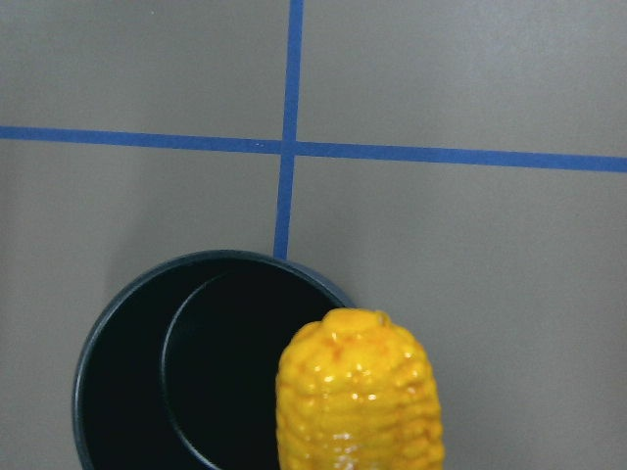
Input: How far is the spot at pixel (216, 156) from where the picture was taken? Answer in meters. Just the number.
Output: 0.33
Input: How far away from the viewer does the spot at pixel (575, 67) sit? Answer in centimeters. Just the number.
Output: 30
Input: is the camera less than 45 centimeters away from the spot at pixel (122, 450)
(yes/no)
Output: Yes
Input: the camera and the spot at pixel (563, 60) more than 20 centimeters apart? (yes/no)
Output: Yes
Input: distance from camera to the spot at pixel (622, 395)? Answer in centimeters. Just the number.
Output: 29
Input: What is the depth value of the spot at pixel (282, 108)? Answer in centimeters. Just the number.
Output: 33
